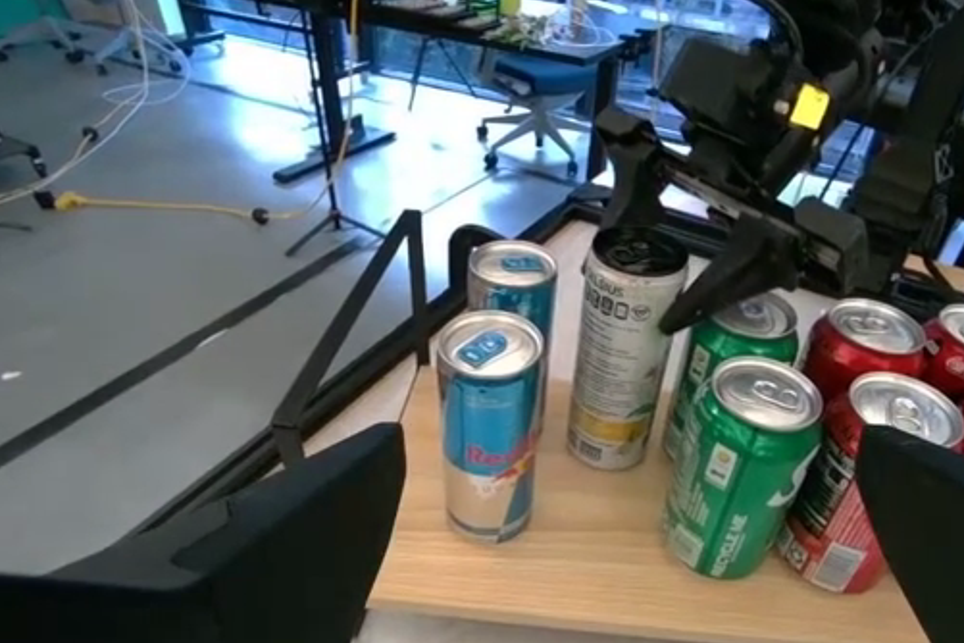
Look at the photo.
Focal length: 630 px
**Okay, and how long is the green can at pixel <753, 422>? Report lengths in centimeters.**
About 12.5 cm, I think.

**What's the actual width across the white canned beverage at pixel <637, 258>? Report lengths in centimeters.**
Looks like 5.1 cm.

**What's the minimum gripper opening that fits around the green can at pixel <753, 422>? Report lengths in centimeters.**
roughly 6.0 cm

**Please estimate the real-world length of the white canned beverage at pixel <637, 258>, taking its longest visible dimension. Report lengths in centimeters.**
It comes to about 15.8 cm.

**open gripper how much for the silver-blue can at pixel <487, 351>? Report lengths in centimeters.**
It measures about 4.5 cm.

